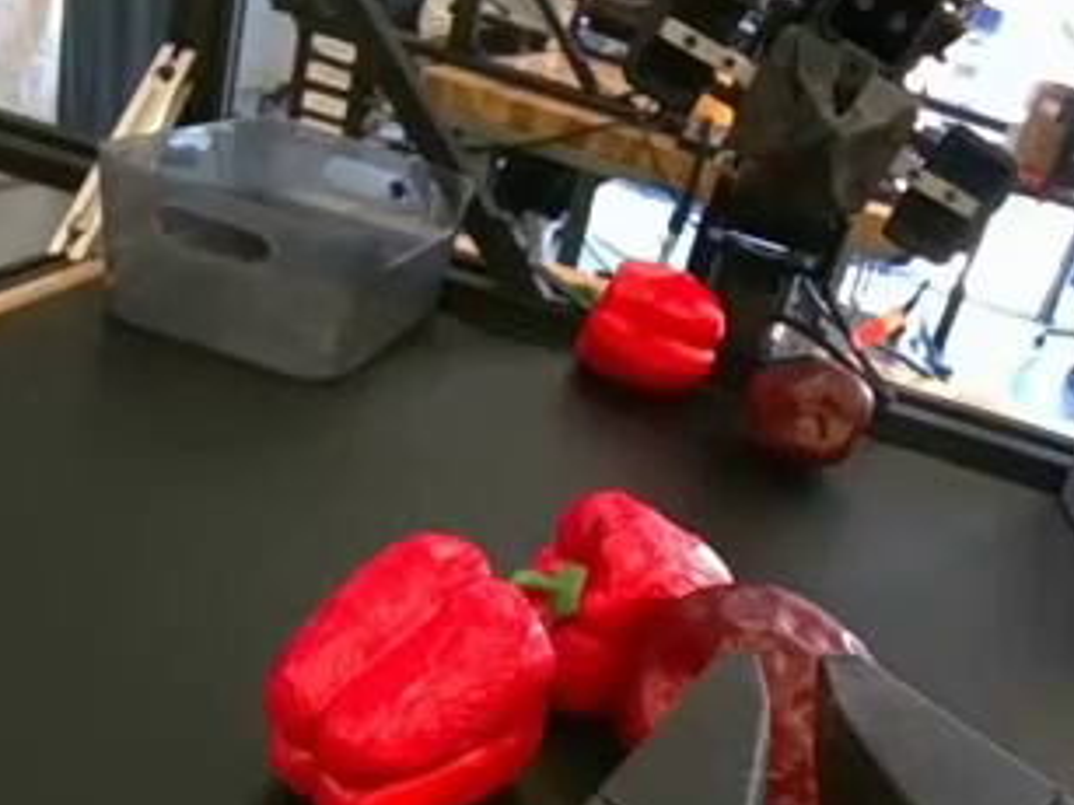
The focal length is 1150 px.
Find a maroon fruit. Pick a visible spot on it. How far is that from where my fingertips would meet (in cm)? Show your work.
Where the fingertips would meet: at (815, 726), depth ≈ 10.9 cm
Maroon fruit: at (806, 411), depth ≈ 63.4 cm
Forward = object depth - fingertip depth = 63.4 - 10.9 = 52.5 cm
Right of the fingertips ≈ 4.6 cm
Down from the fingertips ≈ -8.5 cm
Distance = √(forward² + right² + down²) = √(52.5² + 4.6² + (-8.5)²) = 53.4 cm
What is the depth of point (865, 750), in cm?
8.5
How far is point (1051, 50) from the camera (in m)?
3.65
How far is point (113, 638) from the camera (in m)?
0.36
